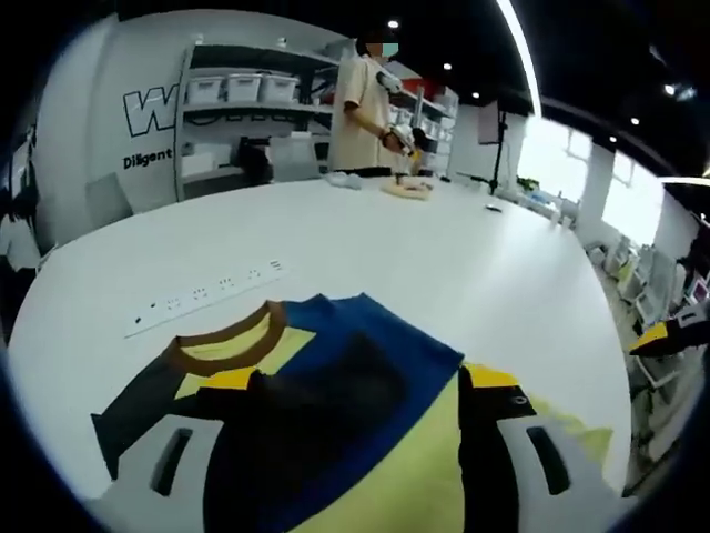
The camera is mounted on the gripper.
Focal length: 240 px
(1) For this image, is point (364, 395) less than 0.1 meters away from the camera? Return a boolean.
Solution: False
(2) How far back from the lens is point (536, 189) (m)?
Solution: 2.835
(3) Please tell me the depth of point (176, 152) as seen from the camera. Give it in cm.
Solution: 114.2
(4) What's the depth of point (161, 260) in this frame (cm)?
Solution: 31.1
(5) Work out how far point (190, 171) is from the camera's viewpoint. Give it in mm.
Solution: 1295
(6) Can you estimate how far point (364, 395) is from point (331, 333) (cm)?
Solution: 7.7
